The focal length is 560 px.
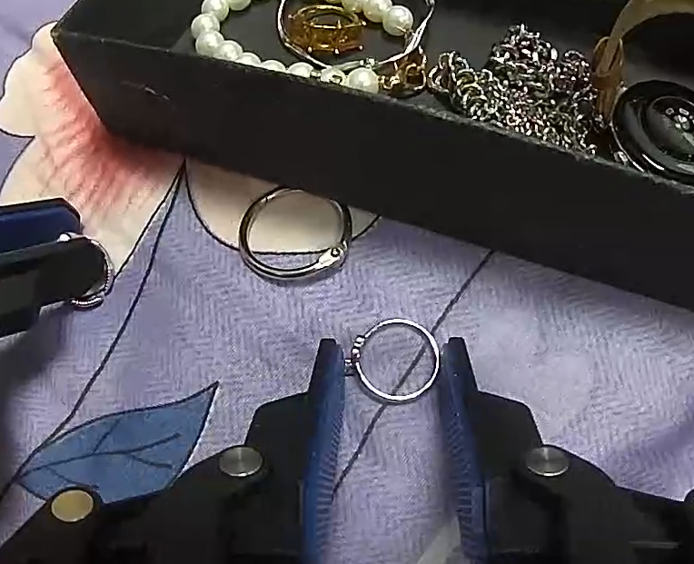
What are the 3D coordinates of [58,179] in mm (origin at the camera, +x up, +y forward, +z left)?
(30, 160, 93)

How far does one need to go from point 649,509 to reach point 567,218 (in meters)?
0.06

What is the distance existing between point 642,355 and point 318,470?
84mm

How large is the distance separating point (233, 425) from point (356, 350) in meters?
0.04

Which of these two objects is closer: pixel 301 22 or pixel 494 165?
pixel 494 165

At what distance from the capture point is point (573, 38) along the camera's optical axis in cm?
16.0

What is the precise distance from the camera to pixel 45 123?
0.17m

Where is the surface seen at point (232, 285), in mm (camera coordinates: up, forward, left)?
(-1, 143, 29)

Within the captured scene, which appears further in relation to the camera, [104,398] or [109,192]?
[109,192]

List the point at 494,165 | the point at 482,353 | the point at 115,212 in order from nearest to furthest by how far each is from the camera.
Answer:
the point at 494,165, the point at 482,353, the point at 115,212

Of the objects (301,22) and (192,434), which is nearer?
(192,434)

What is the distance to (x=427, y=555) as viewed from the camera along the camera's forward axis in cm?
11.3

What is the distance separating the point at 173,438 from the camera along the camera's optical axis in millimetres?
130

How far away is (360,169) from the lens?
12.8 centimetres

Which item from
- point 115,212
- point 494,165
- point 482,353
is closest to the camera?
point 494,165

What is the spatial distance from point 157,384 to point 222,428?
0.068 feet

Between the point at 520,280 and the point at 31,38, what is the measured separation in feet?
0.68

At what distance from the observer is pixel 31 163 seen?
0.538 feet

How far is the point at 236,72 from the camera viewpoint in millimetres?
112

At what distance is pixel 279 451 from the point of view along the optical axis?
90 mm

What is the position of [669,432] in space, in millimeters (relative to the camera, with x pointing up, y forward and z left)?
(-37, 112, -74)

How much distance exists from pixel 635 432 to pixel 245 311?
99 millimetres

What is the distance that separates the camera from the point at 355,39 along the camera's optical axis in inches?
6.44
